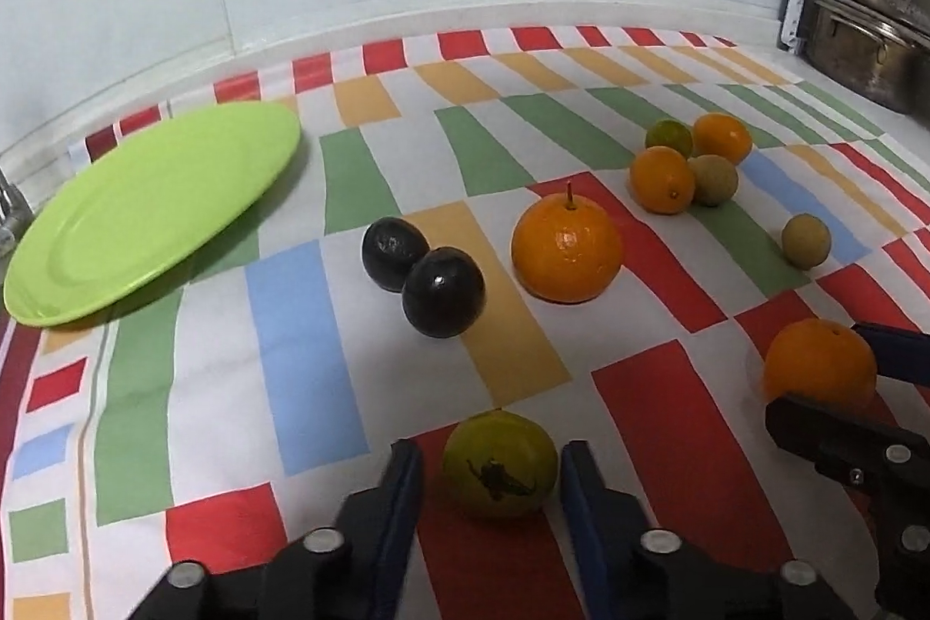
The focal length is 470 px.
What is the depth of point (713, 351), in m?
0.159
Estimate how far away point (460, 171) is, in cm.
23.6
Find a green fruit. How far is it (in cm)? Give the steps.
Pixel: (501, 463)
Endpoints: (441, 464), (558, 464)
Apparent size = 558 - 441 = 117 px
Real size ≈ 2.9 cm
Distance from the camera = focal length * real size / apparent size = 470 * 2.9 / 117 = 11.6 cm
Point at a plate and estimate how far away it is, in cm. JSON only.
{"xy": [151, 211], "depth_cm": 22.3}
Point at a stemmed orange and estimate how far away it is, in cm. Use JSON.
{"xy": [568, 250], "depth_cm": 15.5}
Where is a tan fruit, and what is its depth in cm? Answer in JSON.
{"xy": [714, 181], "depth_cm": 20.5}
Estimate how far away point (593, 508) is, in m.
0.091
